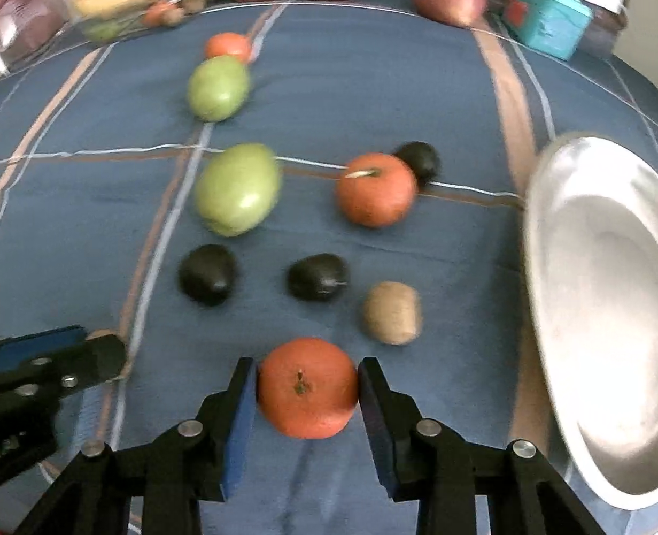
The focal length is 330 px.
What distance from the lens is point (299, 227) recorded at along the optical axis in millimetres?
166

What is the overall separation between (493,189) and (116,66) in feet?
1.18

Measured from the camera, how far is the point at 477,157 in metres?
0.18

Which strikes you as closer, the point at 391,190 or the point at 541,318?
the point at 541,318

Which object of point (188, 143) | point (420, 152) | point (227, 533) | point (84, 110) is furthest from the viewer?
point (84, 110)

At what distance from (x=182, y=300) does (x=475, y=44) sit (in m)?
0.32

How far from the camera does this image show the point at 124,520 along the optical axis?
0.05m

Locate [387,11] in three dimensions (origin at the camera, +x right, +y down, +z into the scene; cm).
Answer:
(6.5, -25.8, 25.3)

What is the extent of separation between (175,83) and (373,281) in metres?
0.22

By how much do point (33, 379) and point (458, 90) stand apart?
0.942 feet

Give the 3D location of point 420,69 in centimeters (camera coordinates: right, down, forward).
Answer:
(7.2, -15.1, 21.2)

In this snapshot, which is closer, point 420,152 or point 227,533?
point 227,533

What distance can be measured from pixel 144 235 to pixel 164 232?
13mm

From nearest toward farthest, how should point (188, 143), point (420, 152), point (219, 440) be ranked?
1. point (219, 440)
2. point (420, 152)
3. point (188, 143)

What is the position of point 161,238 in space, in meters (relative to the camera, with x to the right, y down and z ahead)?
(-0.092, -0.017, 0.165)

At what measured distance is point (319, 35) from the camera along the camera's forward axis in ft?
0.76

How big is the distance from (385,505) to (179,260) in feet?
0.52

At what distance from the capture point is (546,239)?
15.7 cm

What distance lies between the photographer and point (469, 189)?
174 millimetres

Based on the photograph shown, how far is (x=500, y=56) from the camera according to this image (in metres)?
0.23

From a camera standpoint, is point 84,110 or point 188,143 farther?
point 84,110

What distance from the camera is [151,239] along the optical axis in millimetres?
164

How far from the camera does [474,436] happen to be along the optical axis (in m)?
0.13
